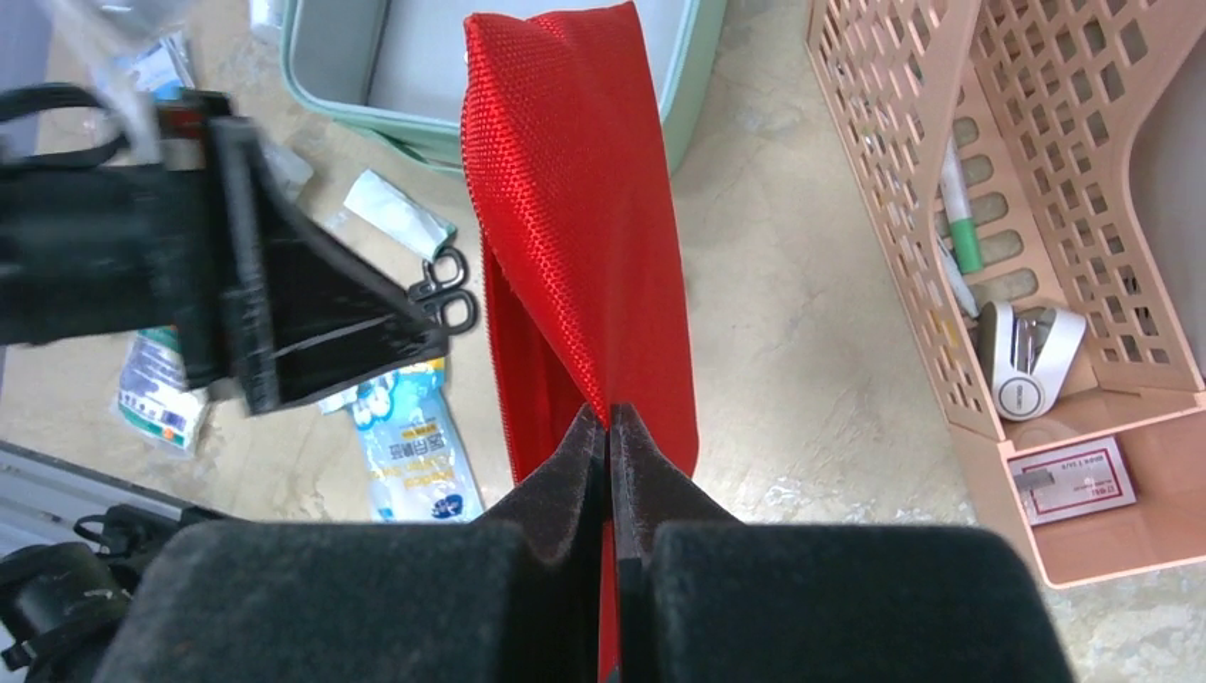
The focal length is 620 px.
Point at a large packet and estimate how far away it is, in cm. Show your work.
Pixel: (424, 487)
Edge pixels: (365, 463), (458, 438)
Apparent size = √((458 - 365)² + (463 - 438)²) = 96 px
Physical size ≈ 7.2 cm
Distance = focal length × physical size / apparent size = 620 × 7.2 / 96 = 46.5 cm
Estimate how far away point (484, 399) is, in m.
0.439
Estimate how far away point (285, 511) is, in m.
0.482
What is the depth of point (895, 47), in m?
0.244
